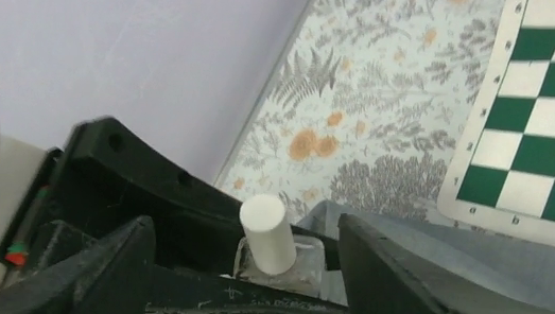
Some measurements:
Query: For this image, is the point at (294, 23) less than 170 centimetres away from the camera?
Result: yes
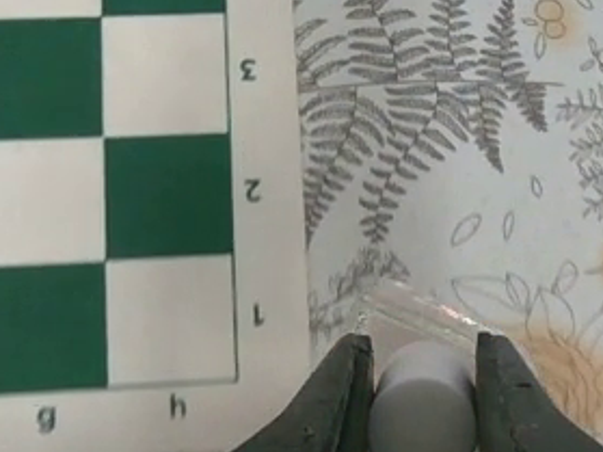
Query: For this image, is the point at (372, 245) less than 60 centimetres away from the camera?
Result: yes
